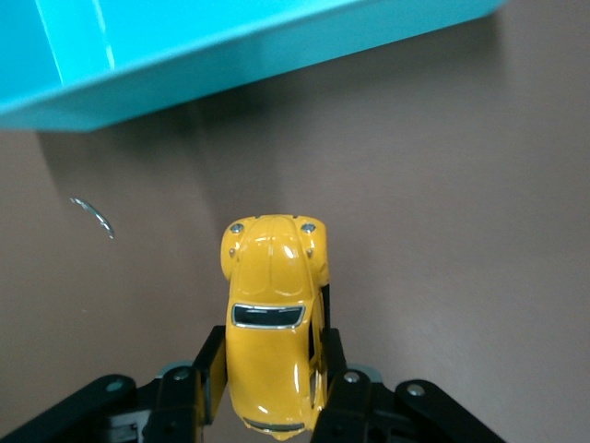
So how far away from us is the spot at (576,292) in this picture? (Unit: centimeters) Approximately 25.3 cm
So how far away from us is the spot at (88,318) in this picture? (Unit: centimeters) Approximately 29.0 cm
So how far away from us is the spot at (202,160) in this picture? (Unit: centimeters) Approximately 26.1 cm
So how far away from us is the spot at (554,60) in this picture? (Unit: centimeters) Approximately 23.1 cm
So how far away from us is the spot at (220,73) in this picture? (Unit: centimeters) Approximately 18.7 cm
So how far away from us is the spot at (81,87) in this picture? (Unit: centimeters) Approximately 13.8 cm
